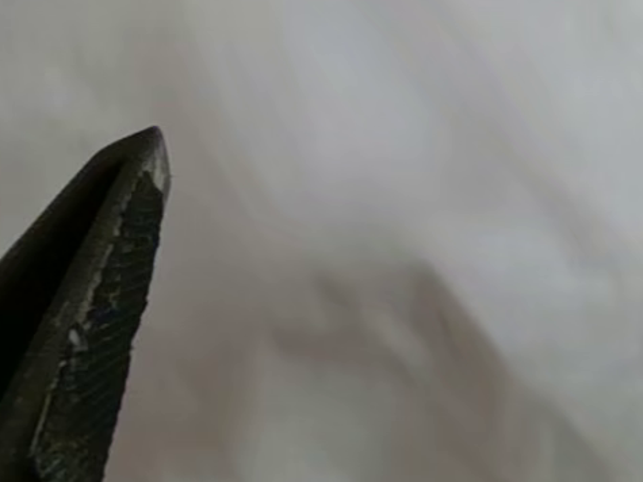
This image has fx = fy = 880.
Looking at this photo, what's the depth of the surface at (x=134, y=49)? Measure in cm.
15.9
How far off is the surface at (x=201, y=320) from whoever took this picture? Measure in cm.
16.6
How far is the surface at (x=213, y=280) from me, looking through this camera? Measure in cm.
16.4
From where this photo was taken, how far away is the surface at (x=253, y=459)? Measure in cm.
17.7
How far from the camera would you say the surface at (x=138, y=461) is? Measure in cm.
17.3
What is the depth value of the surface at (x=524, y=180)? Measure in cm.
16.6
